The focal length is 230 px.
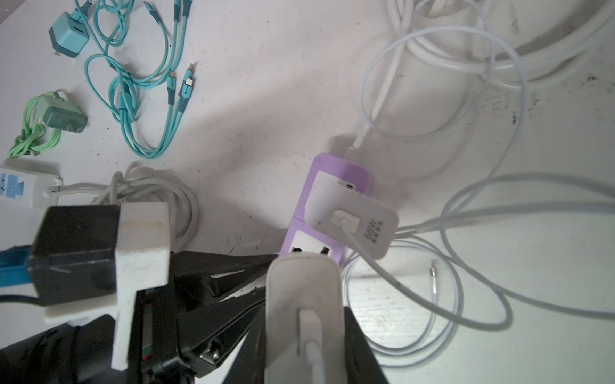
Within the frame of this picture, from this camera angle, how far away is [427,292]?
18.8 cm

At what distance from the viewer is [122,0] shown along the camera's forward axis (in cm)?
32.8

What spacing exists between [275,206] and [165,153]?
0.169m

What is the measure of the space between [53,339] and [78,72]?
404 mm

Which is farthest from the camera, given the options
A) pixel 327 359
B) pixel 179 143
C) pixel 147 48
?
pixel 147 48

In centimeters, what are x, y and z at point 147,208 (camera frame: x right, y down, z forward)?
(-7.9, 0.7, 11.4)

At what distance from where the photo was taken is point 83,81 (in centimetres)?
36.3

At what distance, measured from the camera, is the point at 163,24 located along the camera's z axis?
0.989 ft

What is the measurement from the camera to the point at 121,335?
0.124m

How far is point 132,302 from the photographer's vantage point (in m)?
0.112

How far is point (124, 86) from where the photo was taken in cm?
30.3

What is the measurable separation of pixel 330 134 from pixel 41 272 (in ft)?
0.641

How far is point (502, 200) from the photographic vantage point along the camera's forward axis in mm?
172

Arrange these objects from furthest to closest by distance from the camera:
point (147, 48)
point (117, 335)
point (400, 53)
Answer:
point (147, 48)
point (400, 53)
point (117, 335)

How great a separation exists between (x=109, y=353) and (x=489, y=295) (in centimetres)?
25.7

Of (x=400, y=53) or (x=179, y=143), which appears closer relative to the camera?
(x=400, y=53)

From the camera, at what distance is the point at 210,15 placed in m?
0.275

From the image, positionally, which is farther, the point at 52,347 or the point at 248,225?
the point at 248,225

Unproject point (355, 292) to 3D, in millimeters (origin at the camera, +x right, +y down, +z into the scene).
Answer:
(42, 82, 208)

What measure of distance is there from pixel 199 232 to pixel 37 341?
13.7cm

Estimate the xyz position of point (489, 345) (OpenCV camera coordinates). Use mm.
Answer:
(132, 104, 174)

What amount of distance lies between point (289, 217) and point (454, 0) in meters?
0.222

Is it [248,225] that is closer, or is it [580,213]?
[580,213]
